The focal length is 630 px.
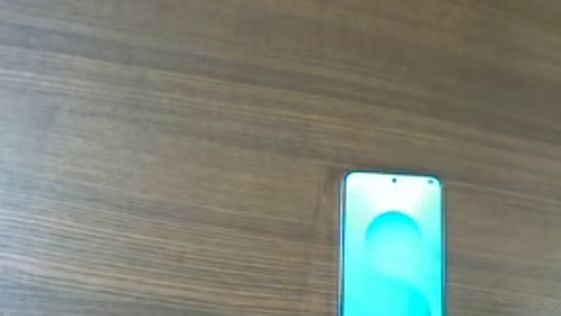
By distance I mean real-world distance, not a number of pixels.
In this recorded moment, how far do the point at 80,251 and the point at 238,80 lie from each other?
13.7 centimetres

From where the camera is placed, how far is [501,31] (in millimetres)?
453

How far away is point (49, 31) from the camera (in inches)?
15.98

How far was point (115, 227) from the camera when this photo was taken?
15.26 inches

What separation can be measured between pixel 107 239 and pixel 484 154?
25.1 cm

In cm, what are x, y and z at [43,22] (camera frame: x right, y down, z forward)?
(-13.7, -8.1, 40.7)

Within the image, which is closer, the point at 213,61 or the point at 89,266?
the point at 89,266

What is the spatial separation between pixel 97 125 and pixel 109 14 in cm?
7.0

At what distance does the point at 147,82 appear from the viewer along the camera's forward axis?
40.8cm

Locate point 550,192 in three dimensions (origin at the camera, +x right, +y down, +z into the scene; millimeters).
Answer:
(197, 26, 432)

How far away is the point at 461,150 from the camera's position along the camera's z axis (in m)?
0.43

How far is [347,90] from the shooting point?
42.6cm

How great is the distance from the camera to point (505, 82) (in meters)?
0.45

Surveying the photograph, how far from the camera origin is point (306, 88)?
42.2 cm

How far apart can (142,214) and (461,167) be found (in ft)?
0.69

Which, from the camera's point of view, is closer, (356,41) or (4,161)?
(4,161)

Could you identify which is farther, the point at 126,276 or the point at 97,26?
the point at 97,26

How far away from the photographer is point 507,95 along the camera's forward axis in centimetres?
44.3

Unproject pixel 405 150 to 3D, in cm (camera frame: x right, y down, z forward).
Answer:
(8.6, -0.5, 42.3)

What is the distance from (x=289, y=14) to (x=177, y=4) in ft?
0.23

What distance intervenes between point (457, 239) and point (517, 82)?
130mm
